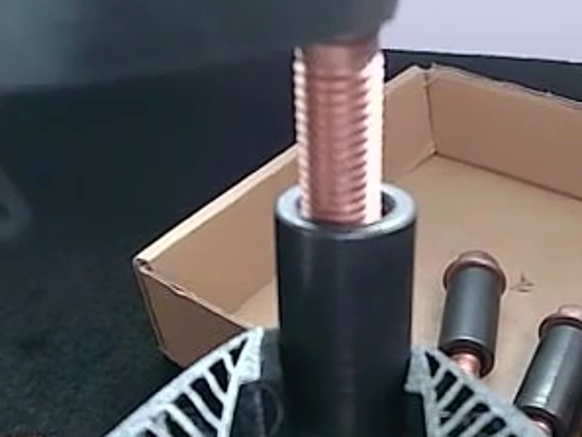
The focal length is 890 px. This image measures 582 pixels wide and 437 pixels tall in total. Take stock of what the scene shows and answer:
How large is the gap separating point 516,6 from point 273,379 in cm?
35.7

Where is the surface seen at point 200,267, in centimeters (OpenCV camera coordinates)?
(-3.0, 1.6, 29.7)

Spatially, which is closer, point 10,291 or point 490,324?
point 490,324

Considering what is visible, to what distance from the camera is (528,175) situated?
0.343 m

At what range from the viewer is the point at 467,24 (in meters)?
0.451

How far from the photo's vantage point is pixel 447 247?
0.329 meters

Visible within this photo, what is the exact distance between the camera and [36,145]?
43.3 centimetres

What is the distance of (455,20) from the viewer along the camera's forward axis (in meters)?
0.452

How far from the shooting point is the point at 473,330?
0.271 m

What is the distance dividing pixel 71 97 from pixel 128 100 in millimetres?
32

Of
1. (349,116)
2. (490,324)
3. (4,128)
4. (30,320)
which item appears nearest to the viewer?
(349,116)

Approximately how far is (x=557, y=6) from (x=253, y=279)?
219mm

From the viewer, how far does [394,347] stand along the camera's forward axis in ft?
0.398

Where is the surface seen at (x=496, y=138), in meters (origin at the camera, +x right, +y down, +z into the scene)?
(0.081, -0.032, 0.344)

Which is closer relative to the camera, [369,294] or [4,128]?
[369,294]

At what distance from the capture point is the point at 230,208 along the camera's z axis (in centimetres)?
30.1

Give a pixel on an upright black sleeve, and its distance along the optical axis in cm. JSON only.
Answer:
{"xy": [349, 324], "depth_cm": 11.7}

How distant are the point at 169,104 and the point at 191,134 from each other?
3.4cm
